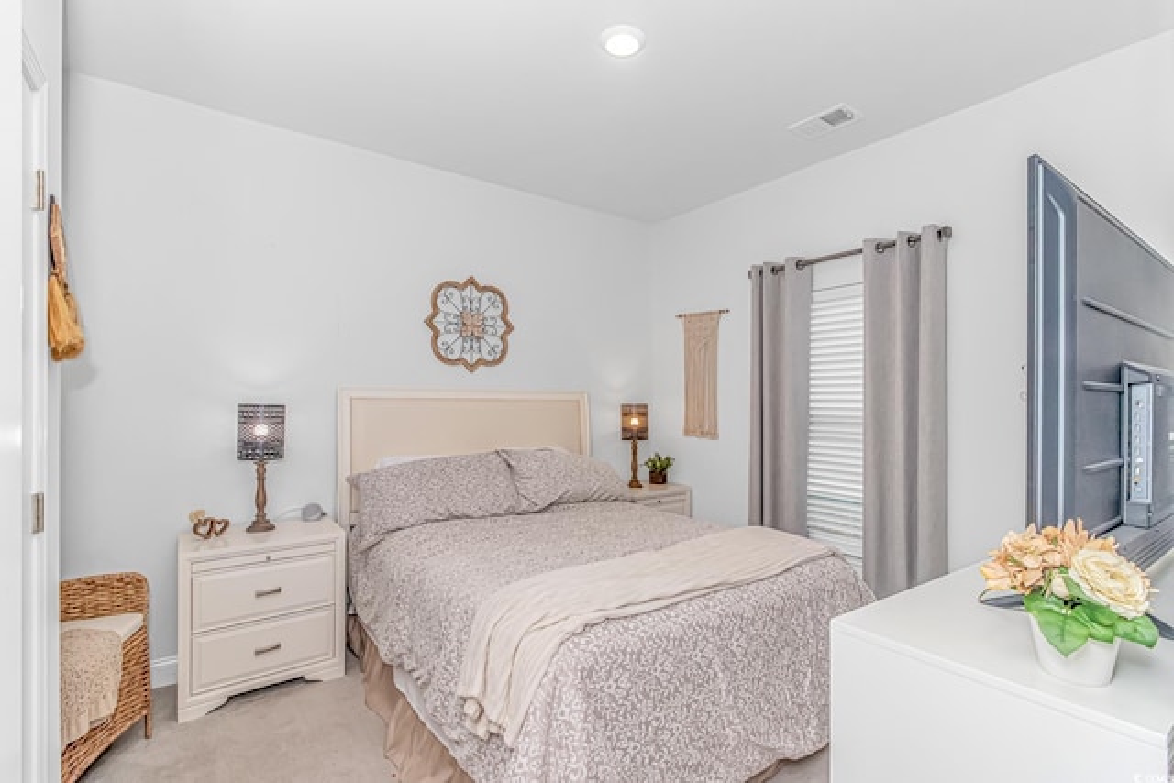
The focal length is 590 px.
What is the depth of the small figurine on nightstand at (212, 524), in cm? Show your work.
Endpoints: (190, 524), (230, 524)
True size ≈ 18.3 cm
Size in the image = 230 - 190 = 40 px
Distance = focal length · true size / size in the image = 590 · 18.3 / 40 = 269.9 cm
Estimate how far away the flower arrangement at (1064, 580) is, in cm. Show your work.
Endpoints: (982, 590), (1157, 590)
True size ≈ 31.0 cm
Size in the image = 1157 - 982 = 175 px
Distance = focal length · true size / size in the image = 590 · 31.0 / 175 = 104.5 cm
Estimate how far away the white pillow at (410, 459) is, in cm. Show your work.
Endpoints: (374, 467), (438, 456)
True size ≈ 36.0 cm
Size in the image = √((438 - 374)² + (467 - 456)²) = 65 px
Distance = focal length · true size / size in the image = 590 · 36.0 / 65 = 326.8 cm
